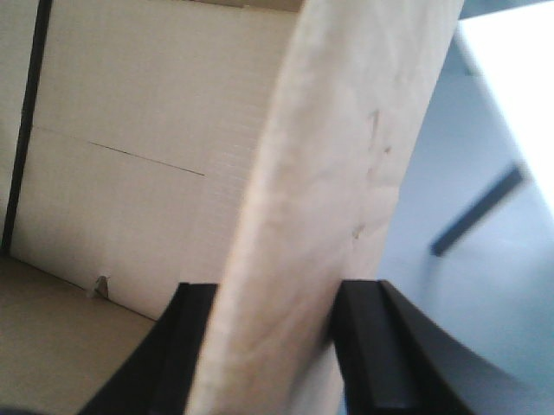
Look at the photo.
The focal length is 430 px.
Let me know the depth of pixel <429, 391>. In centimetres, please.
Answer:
7.1 centimetres.
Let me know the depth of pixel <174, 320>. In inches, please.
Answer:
3.6 inches.
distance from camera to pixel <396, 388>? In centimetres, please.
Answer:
7.4 centimetres.
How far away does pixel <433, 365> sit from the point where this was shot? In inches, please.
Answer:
2.9 inches.
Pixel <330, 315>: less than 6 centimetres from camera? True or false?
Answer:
False.
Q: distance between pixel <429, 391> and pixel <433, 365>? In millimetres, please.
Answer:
4 millimetres.
